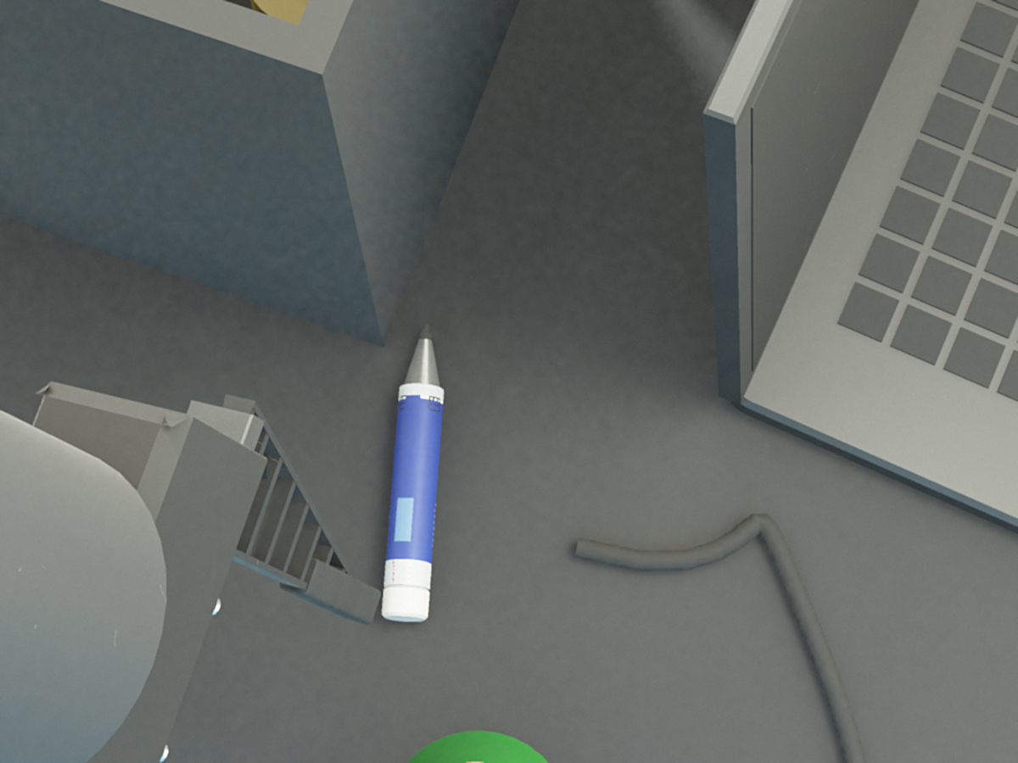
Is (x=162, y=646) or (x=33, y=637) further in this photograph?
(x=162, y=646)

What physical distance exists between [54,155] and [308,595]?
0.170 metres

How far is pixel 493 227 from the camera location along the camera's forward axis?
0.648 metres

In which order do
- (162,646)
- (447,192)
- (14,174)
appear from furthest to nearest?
(447,192) → (14,174) → (162,646)

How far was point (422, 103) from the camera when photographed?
1.823 ft

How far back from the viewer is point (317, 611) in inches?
24.12

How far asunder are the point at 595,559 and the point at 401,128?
0.162 metres

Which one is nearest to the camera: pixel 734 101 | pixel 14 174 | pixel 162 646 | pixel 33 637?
pixel 33 637

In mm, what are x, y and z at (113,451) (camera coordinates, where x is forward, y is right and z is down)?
(395, -84, 15)

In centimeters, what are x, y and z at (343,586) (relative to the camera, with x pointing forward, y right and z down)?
(48.9, -4.3, 5.4)

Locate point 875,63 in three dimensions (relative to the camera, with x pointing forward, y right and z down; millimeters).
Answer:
(606, 119, -103)

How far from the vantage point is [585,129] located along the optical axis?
2.158 feet

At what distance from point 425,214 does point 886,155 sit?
0.160 m

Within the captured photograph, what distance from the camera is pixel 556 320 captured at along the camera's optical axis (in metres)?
0.639

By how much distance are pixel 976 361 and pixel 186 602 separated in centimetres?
31.8

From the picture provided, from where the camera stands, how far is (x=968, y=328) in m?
0.626

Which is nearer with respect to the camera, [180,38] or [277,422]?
[180,38]

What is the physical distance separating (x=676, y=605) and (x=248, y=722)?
14.4 cm

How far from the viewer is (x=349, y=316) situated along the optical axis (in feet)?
2.014

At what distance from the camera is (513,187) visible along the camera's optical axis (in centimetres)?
65.2

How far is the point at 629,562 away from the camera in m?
0.611

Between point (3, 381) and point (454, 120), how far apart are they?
0.176 metres
